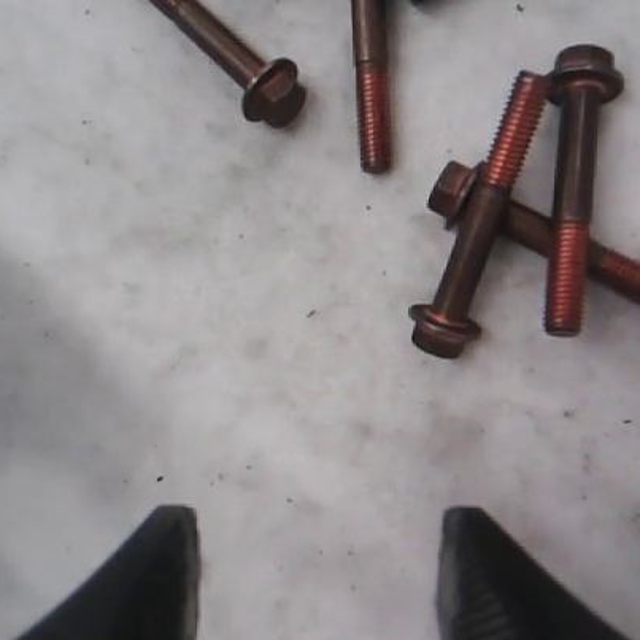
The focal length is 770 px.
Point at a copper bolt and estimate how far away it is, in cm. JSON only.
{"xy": [585, 78], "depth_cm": 19.7}
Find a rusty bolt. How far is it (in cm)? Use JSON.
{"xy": [628, 277], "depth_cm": 20.0}
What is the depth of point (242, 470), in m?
0.23
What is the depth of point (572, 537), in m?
0.21
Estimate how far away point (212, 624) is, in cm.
23.2
